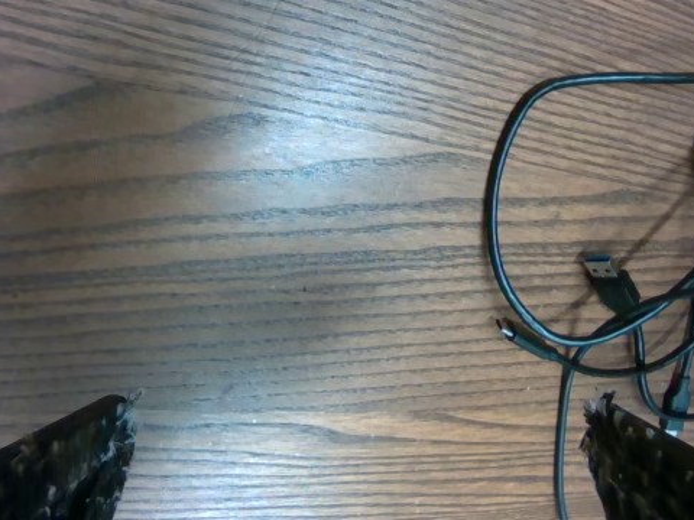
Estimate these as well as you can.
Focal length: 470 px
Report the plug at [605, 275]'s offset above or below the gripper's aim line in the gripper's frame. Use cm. 3.4 centimeters down
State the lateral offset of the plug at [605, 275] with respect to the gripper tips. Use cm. 11.5 centimeters right
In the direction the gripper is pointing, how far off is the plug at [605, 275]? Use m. approximately 0.131 meters
